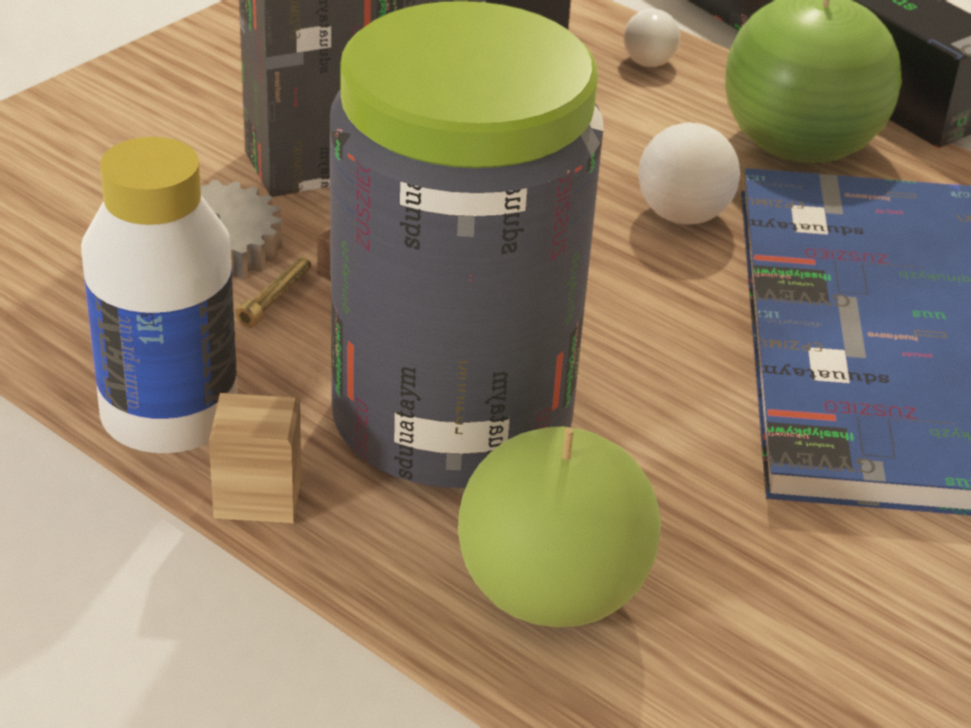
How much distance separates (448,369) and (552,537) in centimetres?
7.0

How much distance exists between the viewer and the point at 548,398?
573mm

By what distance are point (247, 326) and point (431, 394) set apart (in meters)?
0.117

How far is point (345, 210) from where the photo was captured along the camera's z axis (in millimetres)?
536

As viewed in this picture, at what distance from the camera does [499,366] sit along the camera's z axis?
0.551 meters

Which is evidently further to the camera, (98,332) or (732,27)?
(732,27)

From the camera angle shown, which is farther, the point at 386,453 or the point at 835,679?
the point at 386,453

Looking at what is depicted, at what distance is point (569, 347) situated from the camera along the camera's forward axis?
570 mm

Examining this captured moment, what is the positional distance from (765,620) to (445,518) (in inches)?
4.20

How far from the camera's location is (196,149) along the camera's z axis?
740 mm

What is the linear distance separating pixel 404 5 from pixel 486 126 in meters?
0.200

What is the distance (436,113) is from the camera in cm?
50.3

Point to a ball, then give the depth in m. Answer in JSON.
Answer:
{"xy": [688, 173], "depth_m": 0.688}

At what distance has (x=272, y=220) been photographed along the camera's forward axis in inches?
26.83

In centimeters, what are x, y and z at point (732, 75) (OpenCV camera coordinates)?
(10.1, -11.9, 73.5)

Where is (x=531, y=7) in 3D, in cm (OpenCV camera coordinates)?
(1.9, -14.9, 74.8)

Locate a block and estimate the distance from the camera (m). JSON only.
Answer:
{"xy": [256, 458], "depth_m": 0.553}

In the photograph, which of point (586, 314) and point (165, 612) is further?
point (586, 314)

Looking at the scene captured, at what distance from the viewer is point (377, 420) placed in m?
0.572
